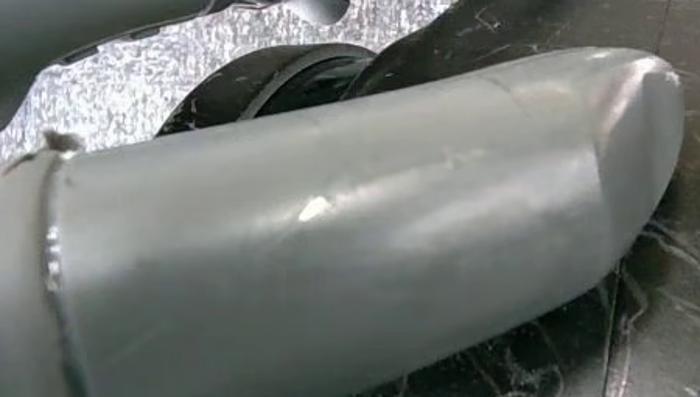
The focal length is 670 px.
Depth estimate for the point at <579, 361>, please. 50 mm
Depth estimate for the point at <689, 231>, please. 52 mm
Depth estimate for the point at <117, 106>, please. 532 mm
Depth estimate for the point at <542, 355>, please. 52 mm
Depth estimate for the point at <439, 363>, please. 55 mm
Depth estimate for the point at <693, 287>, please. 50 mm
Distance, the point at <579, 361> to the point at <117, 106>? 526 mm
